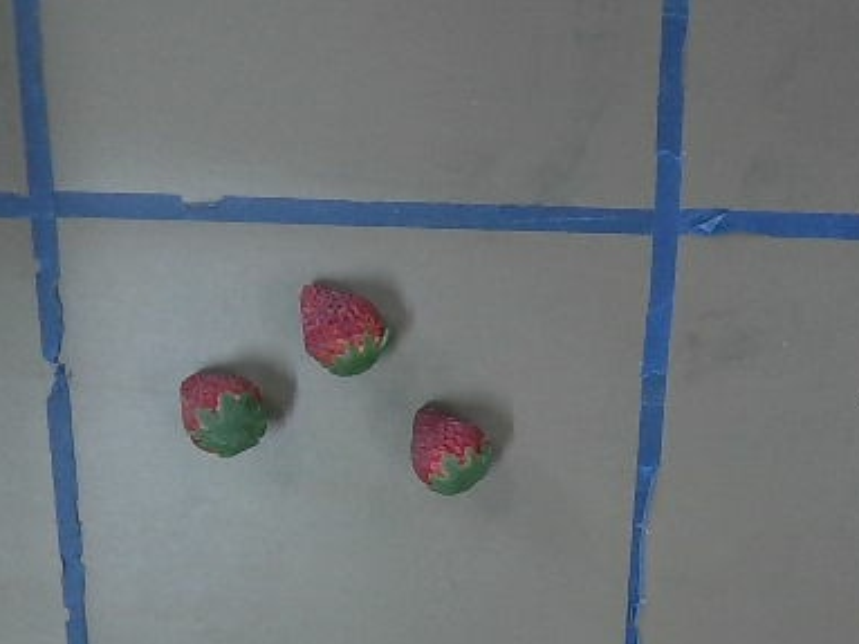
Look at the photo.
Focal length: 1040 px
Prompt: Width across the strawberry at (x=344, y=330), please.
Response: 3.1cm

